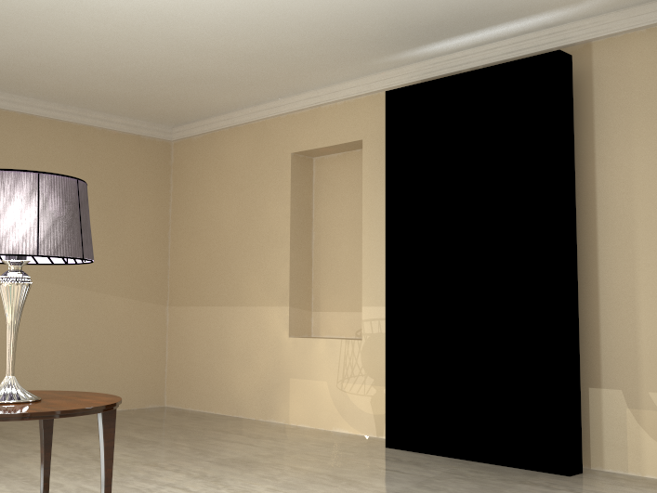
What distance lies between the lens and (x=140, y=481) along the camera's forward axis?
3825mm

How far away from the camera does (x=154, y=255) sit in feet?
22.5

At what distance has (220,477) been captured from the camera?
3934 mm

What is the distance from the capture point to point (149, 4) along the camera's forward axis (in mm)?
4216

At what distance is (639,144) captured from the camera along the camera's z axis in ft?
13.7

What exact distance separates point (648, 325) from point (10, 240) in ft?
10.1

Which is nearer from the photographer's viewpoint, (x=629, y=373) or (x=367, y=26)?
(x=629, y=373)

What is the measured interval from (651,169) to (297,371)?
2.78 meters

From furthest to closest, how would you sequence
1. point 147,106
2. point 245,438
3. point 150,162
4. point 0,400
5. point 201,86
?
1. point 150,162
2. point 147,106
3. point 201,86
4. point 245,438
5. point 0,400

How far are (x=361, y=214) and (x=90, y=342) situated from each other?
7.82ft

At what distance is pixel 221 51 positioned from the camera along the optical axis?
498 centimetres

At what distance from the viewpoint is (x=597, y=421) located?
13.9ft

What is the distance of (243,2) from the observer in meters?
4.18

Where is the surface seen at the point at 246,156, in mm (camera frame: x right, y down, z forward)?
(-633, -698, 6340)

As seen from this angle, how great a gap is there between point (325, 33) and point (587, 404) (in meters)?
2.46

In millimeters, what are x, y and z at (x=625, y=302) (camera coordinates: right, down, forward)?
(1500, 280, 4183)

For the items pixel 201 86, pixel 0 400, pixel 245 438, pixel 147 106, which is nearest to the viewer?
pixel 0 400

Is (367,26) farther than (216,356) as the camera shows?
No

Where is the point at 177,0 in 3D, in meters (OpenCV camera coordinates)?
(-0.77, -1.26, 4.16)

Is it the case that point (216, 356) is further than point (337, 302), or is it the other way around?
point (216, 356)

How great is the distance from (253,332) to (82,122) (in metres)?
2.14

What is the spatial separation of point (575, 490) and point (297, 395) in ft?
8.00

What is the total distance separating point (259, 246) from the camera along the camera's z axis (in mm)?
6166
